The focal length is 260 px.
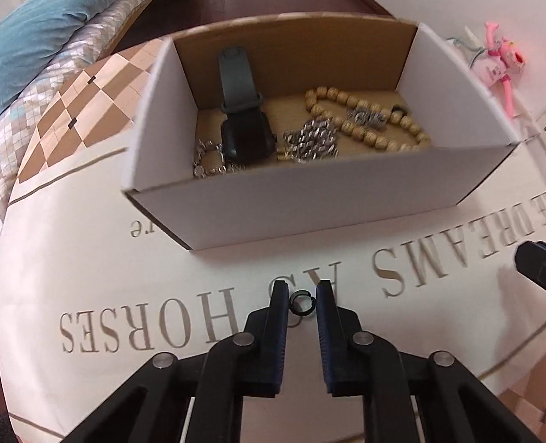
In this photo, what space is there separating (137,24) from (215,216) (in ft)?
6.64

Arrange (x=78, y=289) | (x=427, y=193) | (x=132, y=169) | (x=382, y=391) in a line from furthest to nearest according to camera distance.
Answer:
1. (x=78, y=289)
2. (x=427, y=193)
3. (x=132, y=169)
4. (x=382, y=391)

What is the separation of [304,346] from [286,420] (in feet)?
0.15

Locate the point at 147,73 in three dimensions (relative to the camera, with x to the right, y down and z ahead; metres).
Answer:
(-0.141, -0.158, 0.231)

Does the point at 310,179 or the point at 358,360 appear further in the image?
the point at 310,179

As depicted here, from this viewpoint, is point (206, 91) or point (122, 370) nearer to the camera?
point (122, 370)

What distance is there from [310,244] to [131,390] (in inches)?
4.62

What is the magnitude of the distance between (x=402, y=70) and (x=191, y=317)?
0.24 meters

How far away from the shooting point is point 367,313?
0.13 m

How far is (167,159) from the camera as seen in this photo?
0.401 ft

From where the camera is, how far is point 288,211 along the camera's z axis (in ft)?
0.39

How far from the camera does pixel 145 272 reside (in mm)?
149

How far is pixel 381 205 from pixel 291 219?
4.8cm

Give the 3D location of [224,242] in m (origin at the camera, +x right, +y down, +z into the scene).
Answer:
(-0.027, 0.012, 0.146)

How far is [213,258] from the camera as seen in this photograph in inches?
5.86

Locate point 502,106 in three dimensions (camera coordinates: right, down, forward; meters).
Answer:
(0.650, -0.335, 0.485)

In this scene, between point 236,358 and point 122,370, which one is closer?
point 236,358

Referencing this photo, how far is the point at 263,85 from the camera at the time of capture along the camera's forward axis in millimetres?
180

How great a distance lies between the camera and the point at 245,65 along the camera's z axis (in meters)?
0.14

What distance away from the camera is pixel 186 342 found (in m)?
0.13

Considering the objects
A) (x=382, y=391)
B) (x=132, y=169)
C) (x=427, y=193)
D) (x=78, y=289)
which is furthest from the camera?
(x=78, y=289)

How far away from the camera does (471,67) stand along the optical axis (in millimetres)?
489

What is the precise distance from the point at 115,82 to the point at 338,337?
1.065 ft
